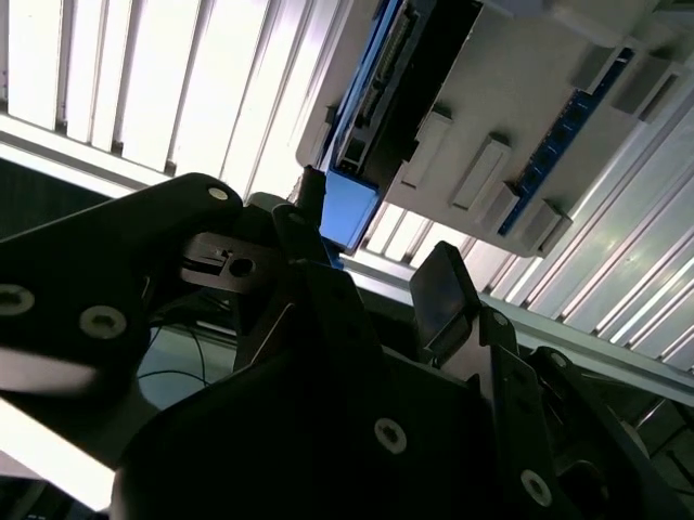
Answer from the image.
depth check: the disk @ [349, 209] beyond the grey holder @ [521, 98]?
No
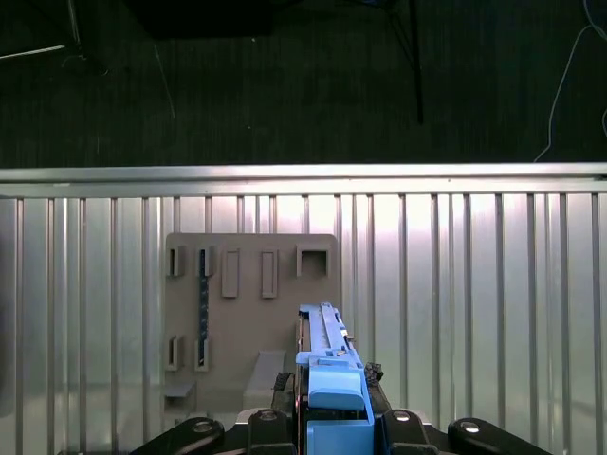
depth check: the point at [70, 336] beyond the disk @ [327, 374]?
Yes
